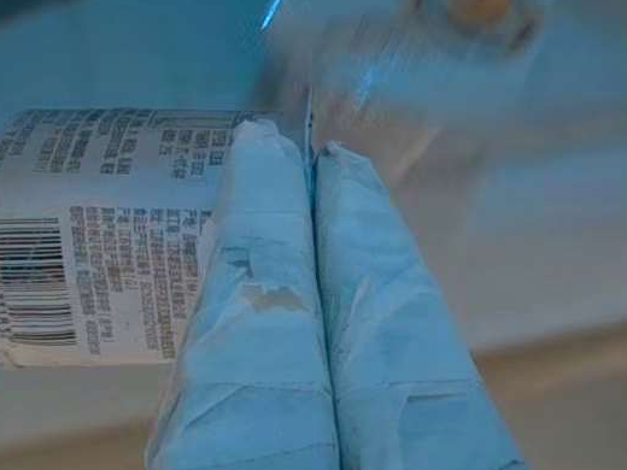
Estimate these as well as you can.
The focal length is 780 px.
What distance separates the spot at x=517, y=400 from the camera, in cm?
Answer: Maybe 28.2 cm.
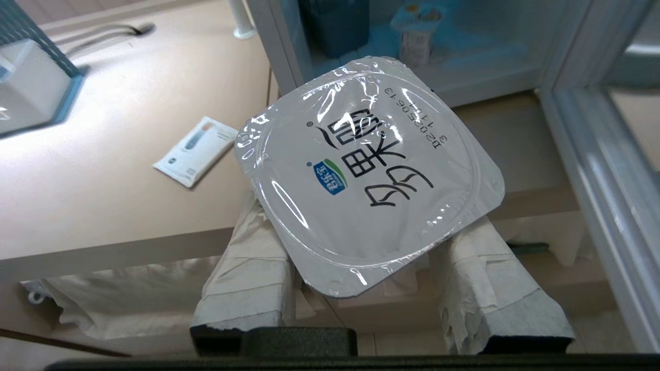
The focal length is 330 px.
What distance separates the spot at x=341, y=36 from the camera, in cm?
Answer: Maybe 49.8 cm.
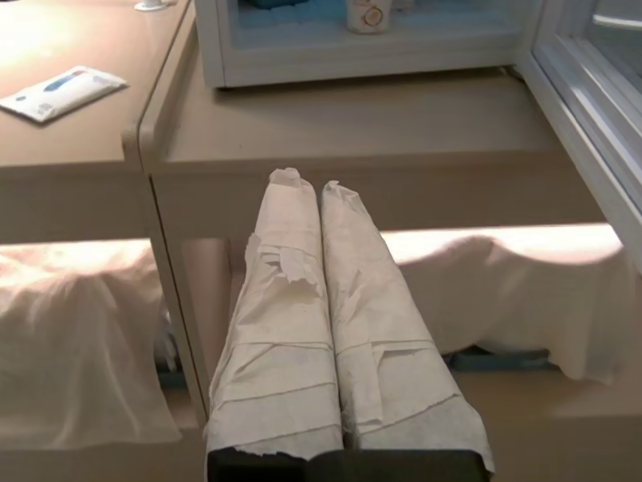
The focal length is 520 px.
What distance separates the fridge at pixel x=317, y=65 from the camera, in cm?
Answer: Maybe 55.6 cm.
